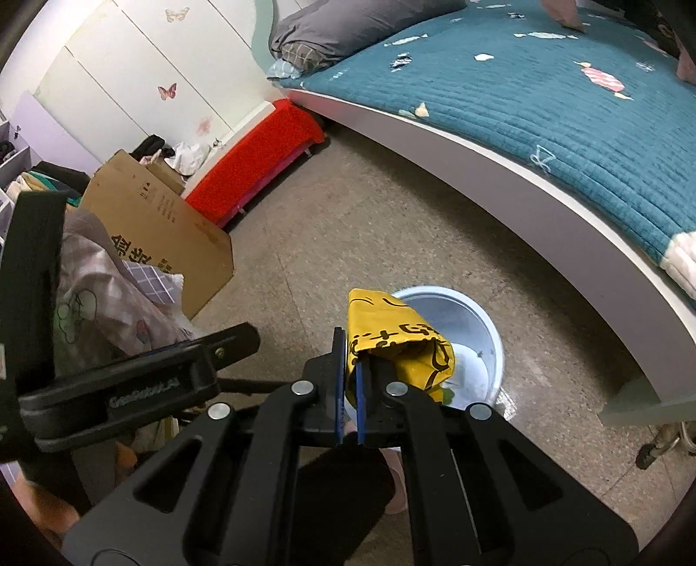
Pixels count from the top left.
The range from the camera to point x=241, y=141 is 116.9 centimeters.
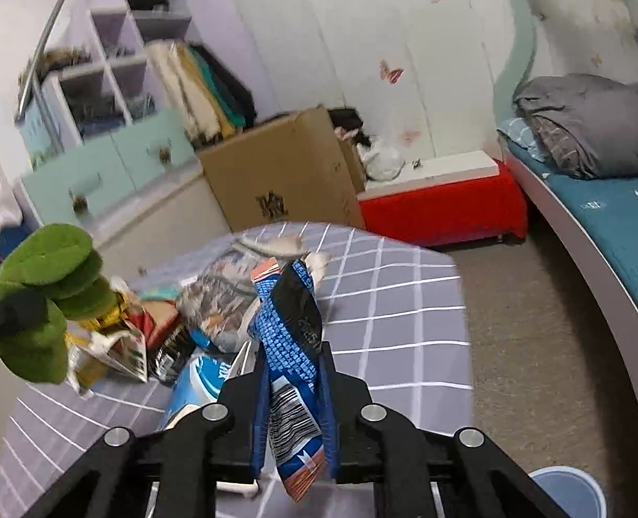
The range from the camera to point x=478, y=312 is 111.4 centimeters.
